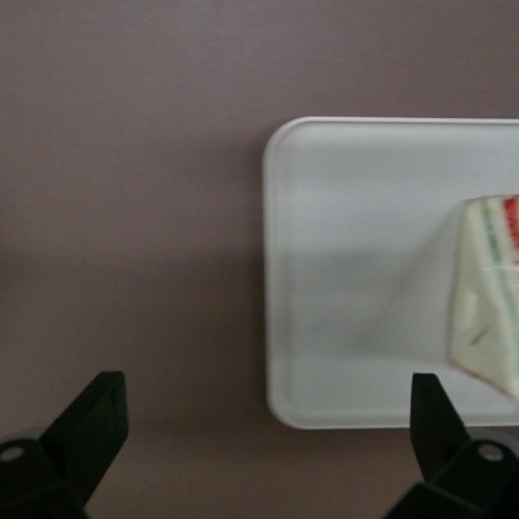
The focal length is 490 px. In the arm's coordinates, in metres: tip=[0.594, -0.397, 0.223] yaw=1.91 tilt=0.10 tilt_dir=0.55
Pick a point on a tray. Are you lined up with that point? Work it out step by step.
Tray: pixel (365, 195)
Spot straight below the gripper: (284, 217)
Gap right in the picture ~ 0.061 m
Gap up in the picture ~ 0.017 m
Picture right, in the arm's axes = (cos(yaw), sin(yaw)) = (cos(1.91), sin(1.91)) = (-0.333, 0.943)
Picture up, in the arm's axes = (-sin(yaw), cos(yaw)) = (-0.943, -0.333)
Move = gap right * picture right + gap up * picture up = 0.061 * (-0.333, 0.943) + 0.017 * (-0.943, -0.333) = (-0.036, 0.052) m
New position = tip + move = (0.594, -0.397) + (-0.036, 0.052) = (0.558, -0.345) m
Distance to move = sqrt((-0.036)**2 + 0.052**2) = 0.063 m
Lined up (within 0.02 m)? 0.063 >= 0.02, so no
